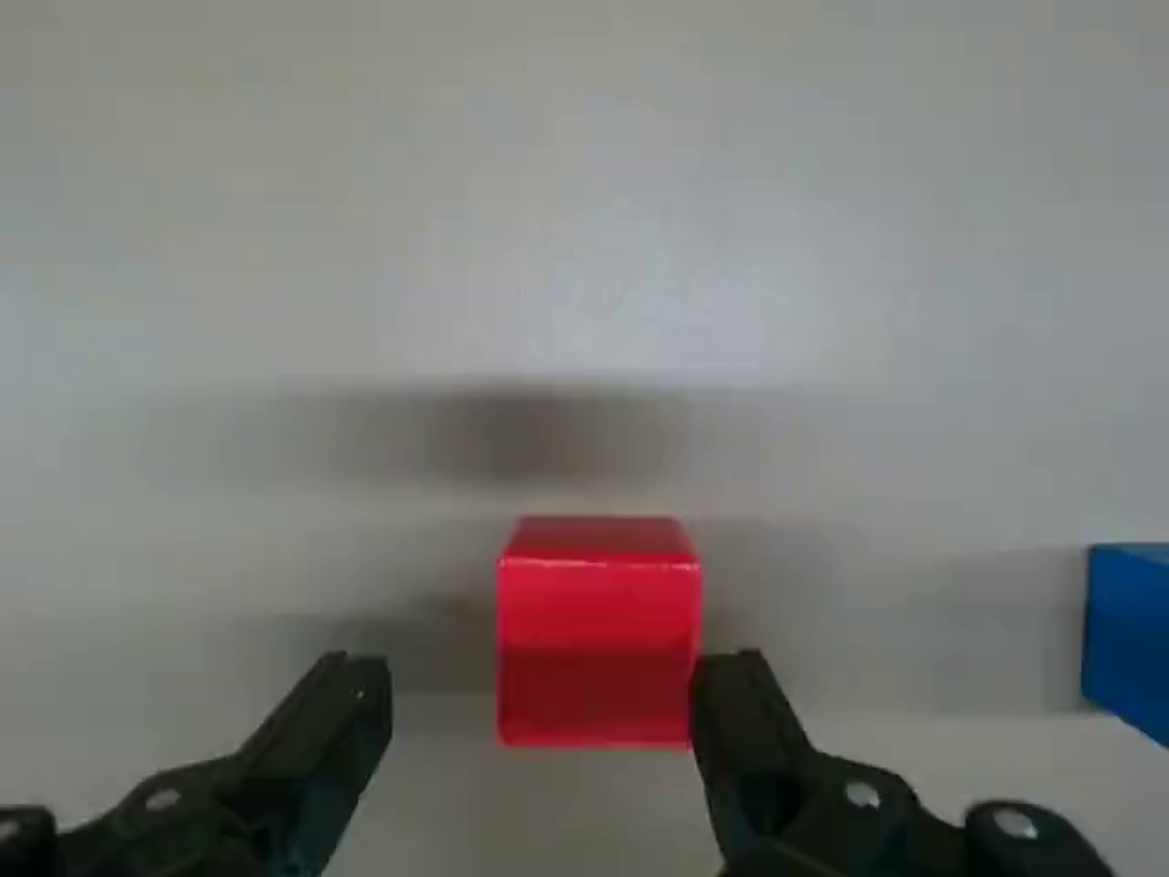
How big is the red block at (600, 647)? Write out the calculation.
Actual size ≈ 6.2 cm
Edge pixels: (600, 517), (600, 748)
Apparent size = 748 − 517 = 231 px
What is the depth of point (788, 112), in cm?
20.4
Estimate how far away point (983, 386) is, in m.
0.212
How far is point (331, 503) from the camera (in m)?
0.214
